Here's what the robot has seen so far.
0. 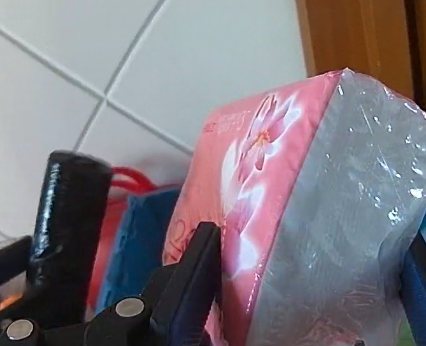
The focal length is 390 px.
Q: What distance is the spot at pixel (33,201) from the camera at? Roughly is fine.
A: 853 millimeters
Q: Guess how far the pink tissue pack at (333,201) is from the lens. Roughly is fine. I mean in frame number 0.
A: 90 millimeters
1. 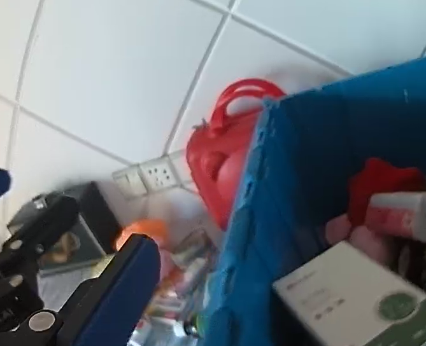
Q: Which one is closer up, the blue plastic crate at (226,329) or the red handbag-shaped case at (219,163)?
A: the blue plastic crate
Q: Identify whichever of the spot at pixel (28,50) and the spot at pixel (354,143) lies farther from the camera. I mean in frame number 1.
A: the spot at pixel (28,50)
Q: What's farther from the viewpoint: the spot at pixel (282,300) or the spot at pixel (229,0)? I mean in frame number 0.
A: the spot at pixel (229,0)
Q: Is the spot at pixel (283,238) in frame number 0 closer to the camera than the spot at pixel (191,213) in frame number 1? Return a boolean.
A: true
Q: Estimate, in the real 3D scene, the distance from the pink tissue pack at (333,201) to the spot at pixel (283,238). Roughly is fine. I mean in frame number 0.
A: 15 millimeters
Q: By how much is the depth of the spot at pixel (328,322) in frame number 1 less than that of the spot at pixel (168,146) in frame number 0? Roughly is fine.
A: 597 millimeters
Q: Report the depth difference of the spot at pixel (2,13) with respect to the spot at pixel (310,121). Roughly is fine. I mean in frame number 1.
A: 228 millimeters
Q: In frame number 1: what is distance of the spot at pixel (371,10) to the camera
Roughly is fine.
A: 707 millimeters
